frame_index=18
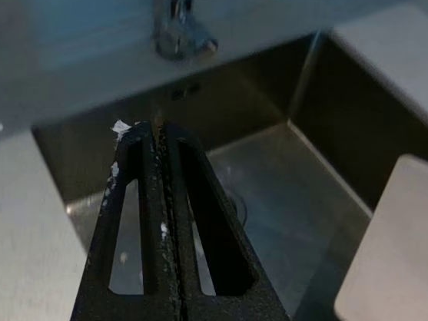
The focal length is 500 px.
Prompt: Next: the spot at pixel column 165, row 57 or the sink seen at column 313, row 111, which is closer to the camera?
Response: Should be the spot at pixel column 165, row 57.

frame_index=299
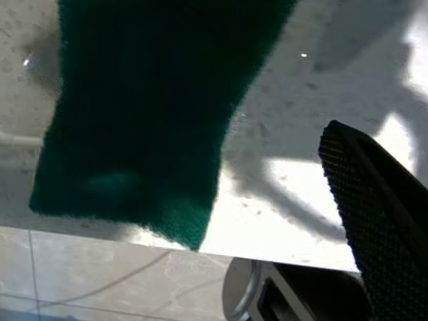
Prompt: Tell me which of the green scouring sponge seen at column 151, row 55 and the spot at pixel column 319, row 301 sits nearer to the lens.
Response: The green scouring sponge seen at column 151, row 55 is the nearer one.

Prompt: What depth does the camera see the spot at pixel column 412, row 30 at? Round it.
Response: It's 6 in away.

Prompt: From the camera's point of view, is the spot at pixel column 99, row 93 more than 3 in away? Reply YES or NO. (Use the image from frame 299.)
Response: YES

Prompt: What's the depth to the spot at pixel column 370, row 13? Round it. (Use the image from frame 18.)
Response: Approximately 36 in.

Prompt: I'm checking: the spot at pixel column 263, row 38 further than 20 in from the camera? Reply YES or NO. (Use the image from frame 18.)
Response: YES

